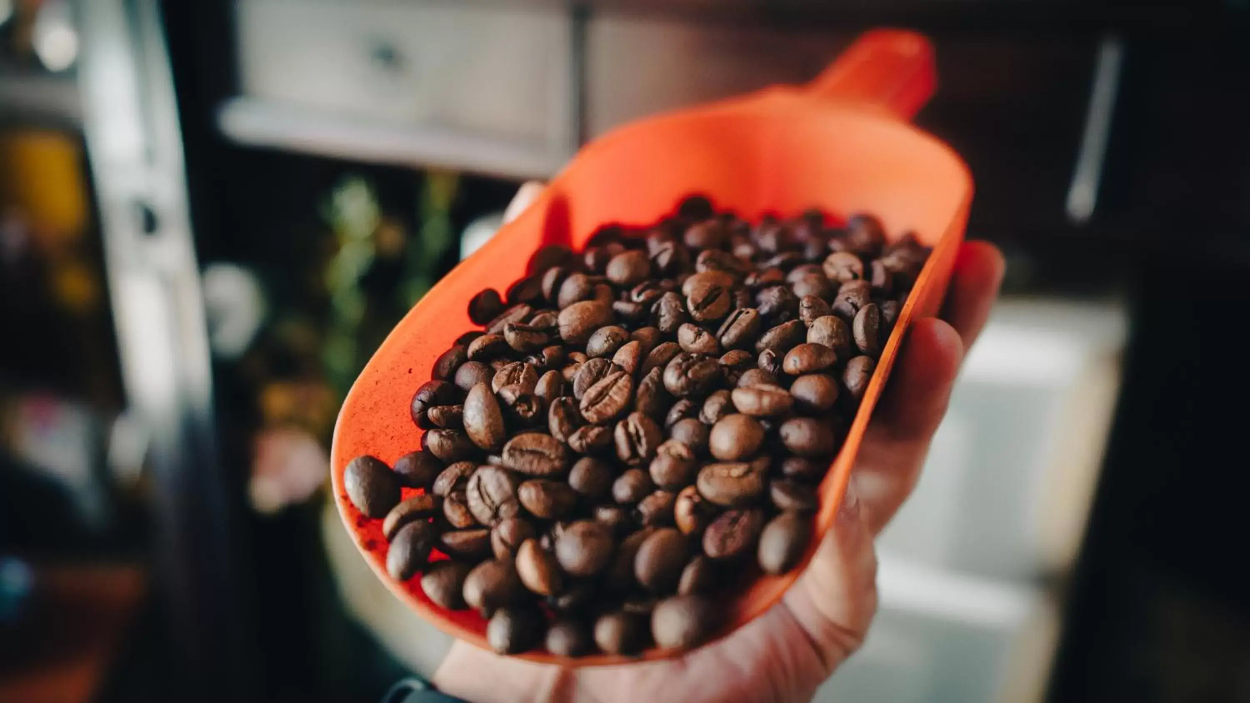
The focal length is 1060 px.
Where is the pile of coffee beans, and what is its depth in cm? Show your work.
Pixel: (639, 426)
Edges: (424, 586), (909, 236)
Size in the image = √((909 - 424)² + (586 - 236)²) = 598 px
Real size ≈ 10.9 cm
Depth = focal length × real size / size in the image = 1060 × 10.9 / 598 = 19.3 cm
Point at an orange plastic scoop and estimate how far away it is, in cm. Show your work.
Pixel: (646, 185)
Edges: (336, 479), (931, 90)
Size in the image = √((931 - 336)² + (479 - 90)²) = 711 px
Real size ≈ 16.5 cm
Depth = focal length × real size / size in the image = 1060 × 16.5 / 711 = 24.6 cm
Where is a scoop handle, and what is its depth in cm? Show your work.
Pixel: (881, 73)
Edges: (808, 84), (935, 65)
Size in the image = √((935 - 808)² + (84 - 65)²) = 128 px
Real size ≈ 3.1 cm
Depth = focal length × real size / size in the image = 1060 × 3.1 / 128 = 25.7 cm
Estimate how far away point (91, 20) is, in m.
0.327
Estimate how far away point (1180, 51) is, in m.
0.240
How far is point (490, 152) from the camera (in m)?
0.301
